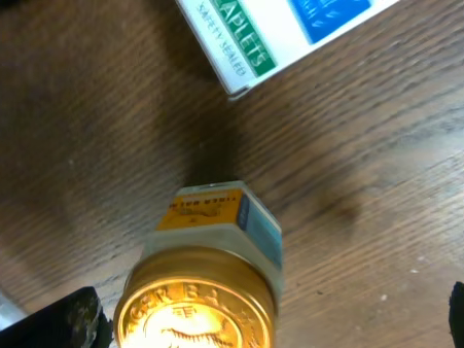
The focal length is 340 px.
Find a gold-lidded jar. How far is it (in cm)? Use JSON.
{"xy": [197, 308], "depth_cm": 7.4}
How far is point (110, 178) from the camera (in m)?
0.12
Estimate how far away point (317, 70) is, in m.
0.10
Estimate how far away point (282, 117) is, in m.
0.11
